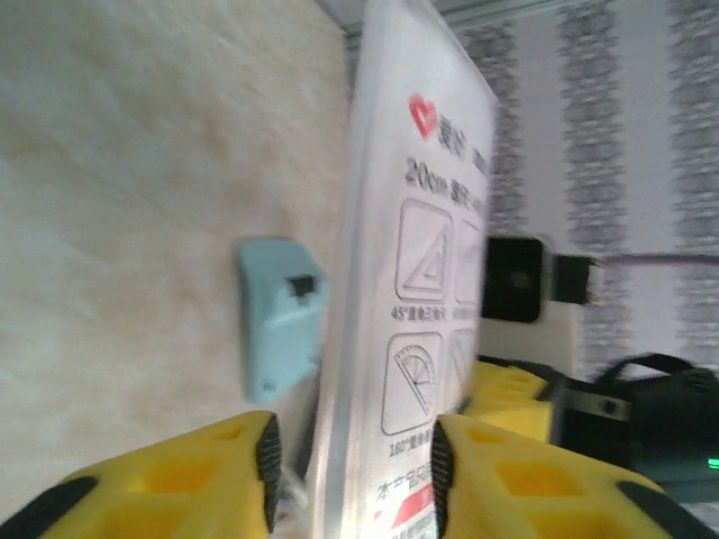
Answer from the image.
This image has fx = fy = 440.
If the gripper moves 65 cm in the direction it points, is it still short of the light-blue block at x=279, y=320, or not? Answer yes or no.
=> no
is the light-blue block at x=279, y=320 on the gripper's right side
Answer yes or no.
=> no
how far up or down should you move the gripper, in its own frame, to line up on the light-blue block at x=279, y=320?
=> 14.1 cm down
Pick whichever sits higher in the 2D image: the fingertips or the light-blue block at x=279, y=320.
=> the light-blue block at x=279, y=320
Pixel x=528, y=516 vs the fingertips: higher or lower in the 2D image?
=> lower
